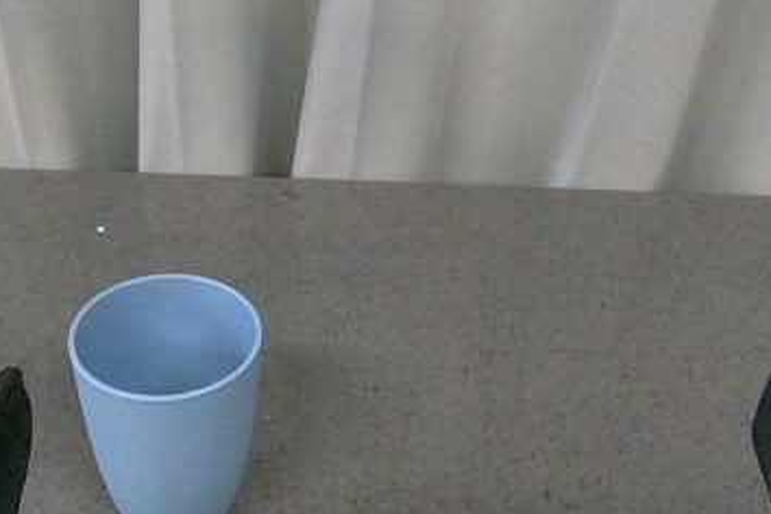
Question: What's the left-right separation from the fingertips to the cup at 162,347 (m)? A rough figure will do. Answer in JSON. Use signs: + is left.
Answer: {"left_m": 0.07}

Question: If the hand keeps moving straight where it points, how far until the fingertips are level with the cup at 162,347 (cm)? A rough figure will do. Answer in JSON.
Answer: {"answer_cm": 24}

